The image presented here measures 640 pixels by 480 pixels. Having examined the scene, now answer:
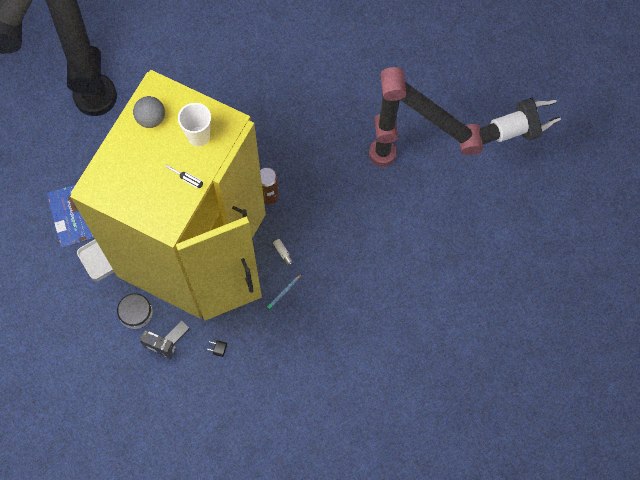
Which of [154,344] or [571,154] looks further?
[571,154]

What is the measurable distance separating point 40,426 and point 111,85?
918 millimetres

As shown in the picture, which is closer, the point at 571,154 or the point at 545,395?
the point at 545,395

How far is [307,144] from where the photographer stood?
9.311 feet

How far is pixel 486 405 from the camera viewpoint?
2608 millimetres

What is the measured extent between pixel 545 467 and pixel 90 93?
1494 mm

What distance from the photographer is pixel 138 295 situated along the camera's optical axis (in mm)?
2660

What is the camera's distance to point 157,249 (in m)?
2.235

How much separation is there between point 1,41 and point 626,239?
1.612 meters

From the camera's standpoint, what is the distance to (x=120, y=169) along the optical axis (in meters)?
2.212

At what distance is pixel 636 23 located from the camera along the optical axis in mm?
2965

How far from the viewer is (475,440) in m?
2.579

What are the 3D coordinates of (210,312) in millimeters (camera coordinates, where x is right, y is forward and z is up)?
(-271, 2629, -179)

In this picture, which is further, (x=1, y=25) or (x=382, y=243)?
(x=382, y=243)

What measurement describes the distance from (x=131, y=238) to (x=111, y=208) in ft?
0.335

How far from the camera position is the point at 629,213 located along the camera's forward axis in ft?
9.111

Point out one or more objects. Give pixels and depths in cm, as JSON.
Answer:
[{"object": "can", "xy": [269, 185], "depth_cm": 265.7}, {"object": "box", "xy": [157, 344], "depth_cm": 257.7}]

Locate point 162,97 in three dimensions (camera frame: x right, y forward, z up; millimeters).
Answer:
(-336, 2268, 304)
